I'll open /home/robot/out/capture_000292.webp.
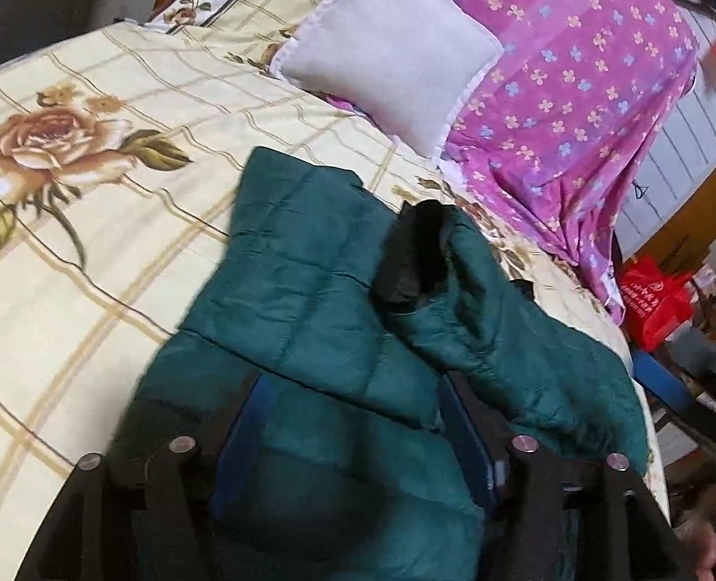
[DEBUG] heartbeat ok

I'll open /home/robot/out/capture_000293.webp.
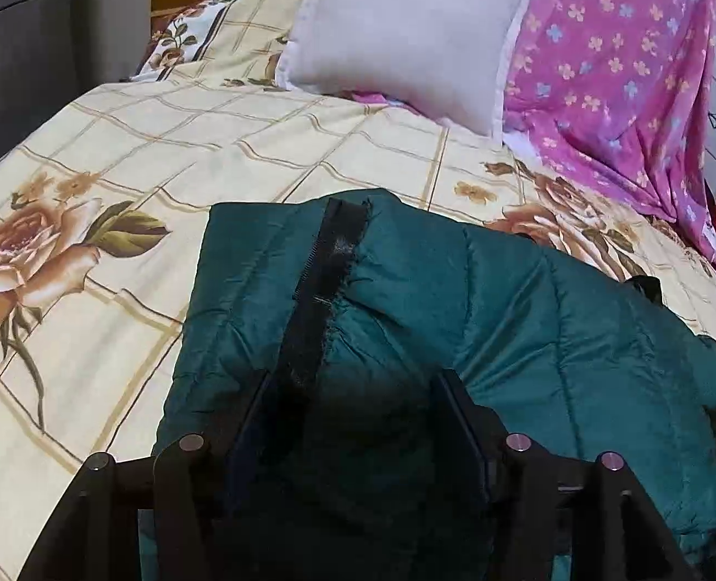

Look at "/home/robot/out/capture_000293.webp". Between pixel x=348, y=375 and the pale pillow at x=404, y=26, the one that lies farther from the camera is the pale pillow at x=404, y=26.
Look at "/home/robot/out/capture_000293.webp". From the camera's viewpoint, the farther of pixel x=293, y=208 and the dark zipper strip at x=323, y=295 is pixel x=293, y=208.
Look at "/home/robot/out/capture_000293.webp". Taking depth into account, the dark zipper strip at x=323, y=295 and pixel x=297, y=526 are 8 cm apart.
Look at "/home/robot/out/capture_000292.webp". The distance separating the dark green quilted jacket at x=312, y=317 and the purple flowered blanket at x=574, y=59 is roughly 97 cm.
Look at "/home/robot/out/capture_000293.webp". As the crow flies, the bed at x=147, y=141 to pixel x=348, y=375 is 36 cm.
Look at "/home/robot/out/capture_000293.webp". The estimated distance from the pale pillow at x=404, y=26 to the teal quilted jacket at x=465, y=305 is 52 cm.
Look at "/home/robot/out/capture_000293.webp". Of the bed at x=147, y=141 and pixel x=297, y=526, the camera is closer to pixel x=297, y=526.
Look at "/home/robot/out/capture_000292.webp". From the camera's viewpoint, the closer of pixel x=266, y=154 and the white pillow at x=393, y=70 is pixel x=266, y=154.
